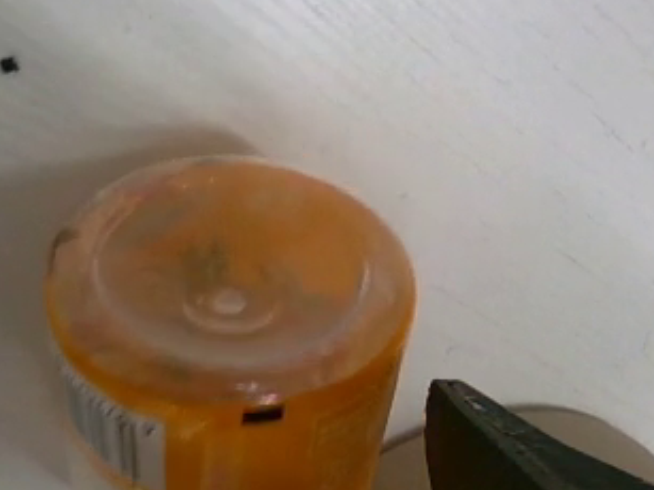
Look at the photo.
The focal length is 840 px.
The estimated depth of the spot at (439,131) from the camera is 20.0 centimetres.
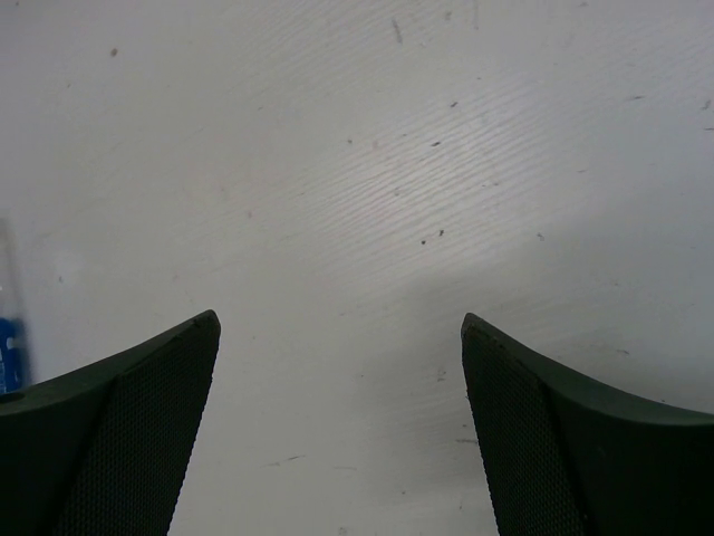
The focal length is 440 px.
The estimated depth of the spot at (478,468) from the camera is 23.1 centimetres.
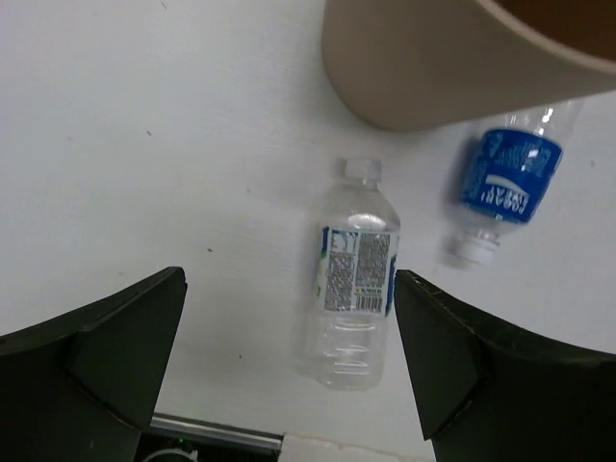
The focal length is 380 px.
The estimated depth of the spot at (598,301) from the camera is 38.7 centimetres.
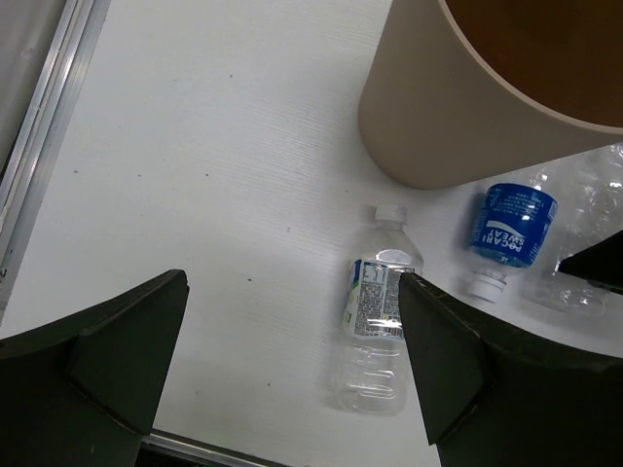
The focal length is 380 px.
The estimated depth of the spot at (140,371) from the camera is 11.0 centimetres.
